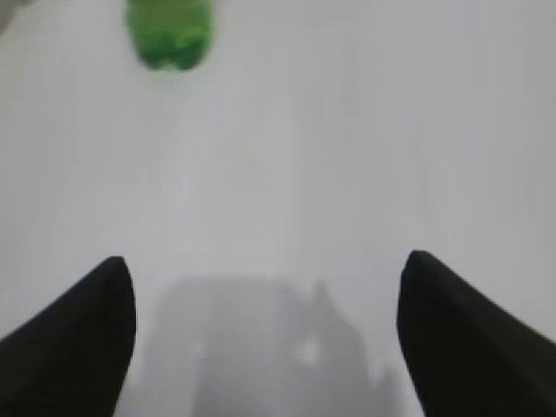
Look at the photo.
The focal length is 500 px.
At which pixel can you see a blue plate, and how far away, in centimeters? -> I can't tell, because I don't see any blue plate.
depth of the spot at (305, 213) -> 28.6 centimetres
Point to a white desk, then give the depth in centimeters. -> (376, 127), 31.6 centimetres
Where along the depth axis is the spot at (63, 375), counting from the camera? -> 8.5 centimetres
